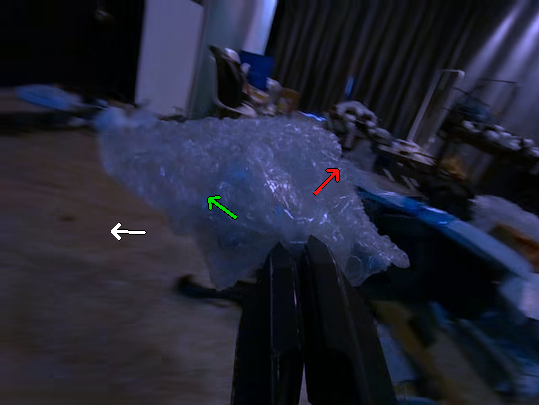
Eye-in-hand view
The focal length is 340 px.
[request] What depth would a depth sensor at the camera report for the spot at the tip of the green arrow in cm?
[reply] I'd estimate 12.0 centimeters.
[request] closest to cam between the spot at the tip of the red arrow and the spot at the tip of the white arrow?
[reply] The spot at the tip of the red arrow is closer.
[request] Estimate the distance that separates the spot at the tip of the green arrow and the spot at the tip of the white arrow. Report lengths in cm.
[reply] I'd say 24.7 centimeters.
